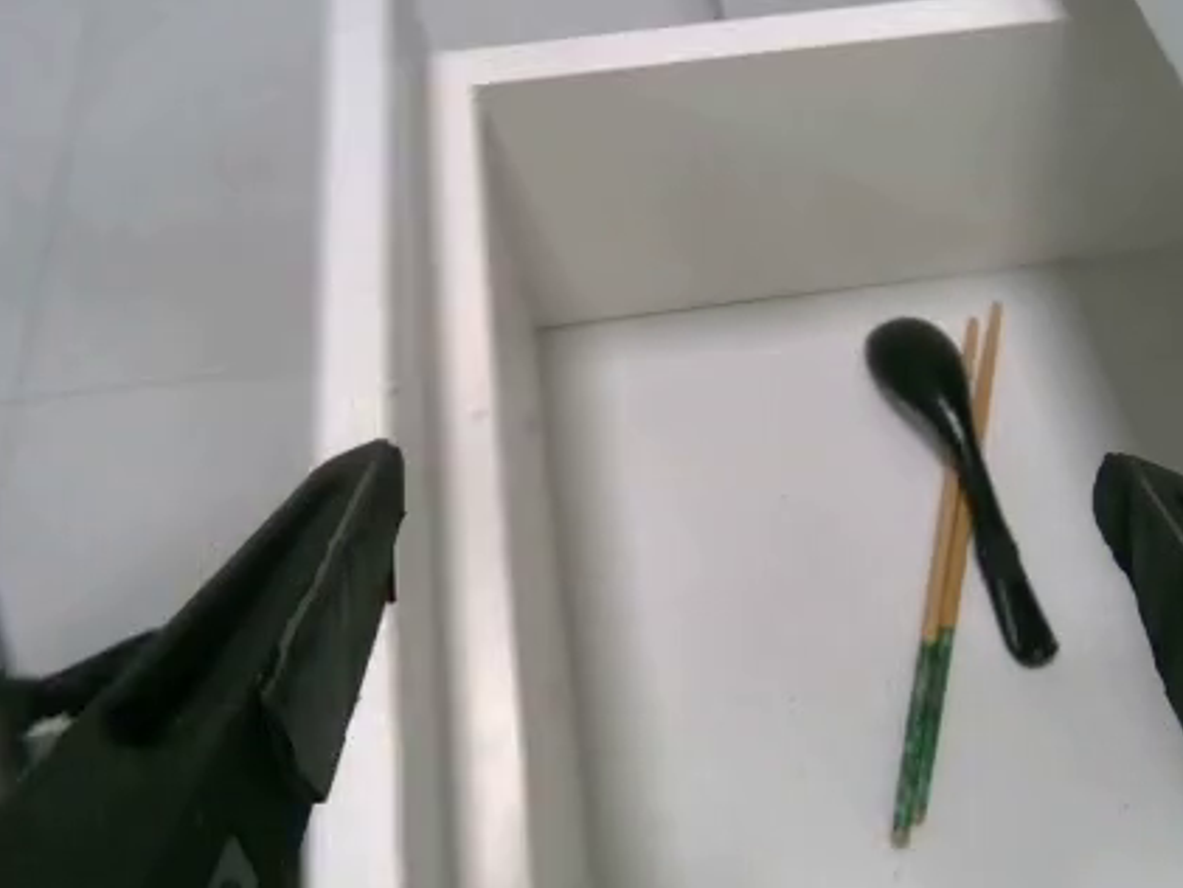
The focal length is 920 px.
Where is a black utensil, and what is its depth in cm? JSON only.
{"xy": [911, 358], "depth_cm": 40.1}
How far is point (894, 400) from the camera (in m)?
0.413
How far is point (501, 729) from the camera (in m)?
0.229
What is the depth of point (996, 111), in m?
0.356
